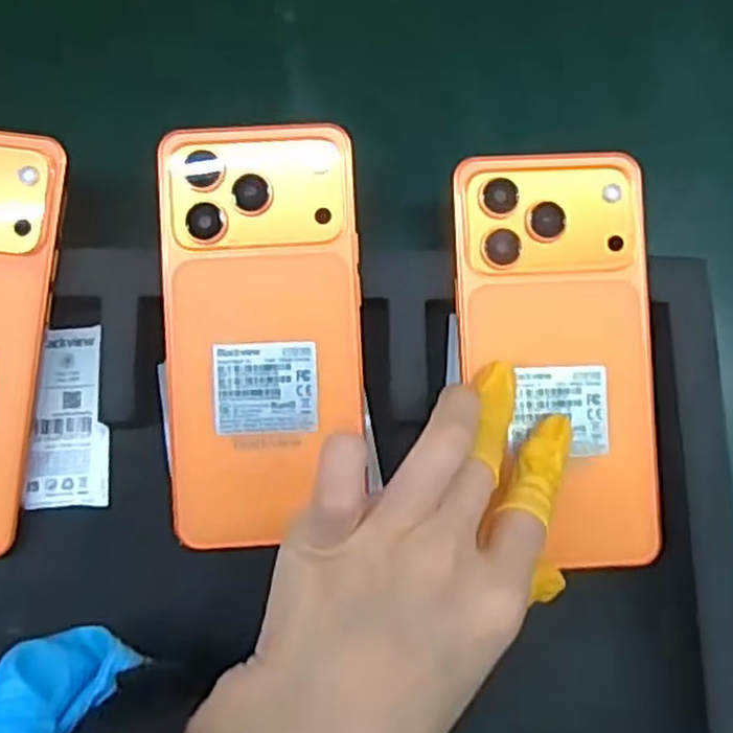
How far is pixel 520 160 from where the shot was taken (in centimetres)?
30.2

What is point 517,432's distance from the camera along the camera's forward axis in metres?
0.309

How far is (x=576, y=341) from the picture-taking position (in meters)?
0.309

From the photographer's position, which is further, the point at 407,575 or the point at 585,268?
the point at 585,268

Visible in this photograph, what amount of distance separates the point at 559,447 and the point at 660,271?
0.089 m

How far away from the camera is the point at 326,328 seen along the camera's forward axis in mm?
305

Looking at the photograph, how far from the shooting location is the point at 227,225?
297 millimetres

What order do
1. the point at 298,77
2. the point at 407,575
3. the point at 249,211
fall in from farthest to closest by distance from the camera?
the point at 298,77, the point at 249,211, the point at 407,575

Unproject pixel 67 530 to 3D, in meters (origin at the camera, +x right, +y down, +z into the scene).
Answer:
(-0.121, 0.063, 0.318)

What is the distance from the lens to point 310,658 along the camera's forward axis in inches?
9.51

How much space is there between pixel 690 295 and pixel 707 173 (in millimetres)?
92

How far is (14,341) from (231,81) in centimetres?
15.9

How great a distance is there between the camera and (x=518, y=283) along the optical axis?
305 millimetres

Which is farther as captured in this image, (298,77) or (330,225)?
(298,77)

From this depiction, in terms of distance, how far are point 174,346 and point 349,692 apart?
14.1cm

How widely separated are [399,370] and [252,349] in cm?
5.9

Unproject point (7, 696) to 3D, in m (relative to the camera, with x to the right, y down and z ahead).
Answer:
(-0.105, 0.094, 0.238)

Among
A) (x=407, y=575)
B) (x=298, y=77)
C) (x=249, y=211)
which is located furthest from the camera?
(x=298, y=77)

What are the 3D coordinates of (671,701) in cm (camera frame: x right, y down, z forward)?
(11.2, 12.0, 30.0)

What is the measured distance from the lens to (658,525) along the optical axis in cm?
31.1

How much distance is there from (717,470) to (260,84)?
0.262m

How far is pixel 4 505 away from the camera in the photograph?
30.3 cm

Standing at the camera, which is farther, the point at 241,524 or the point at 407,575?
the point at 241,524
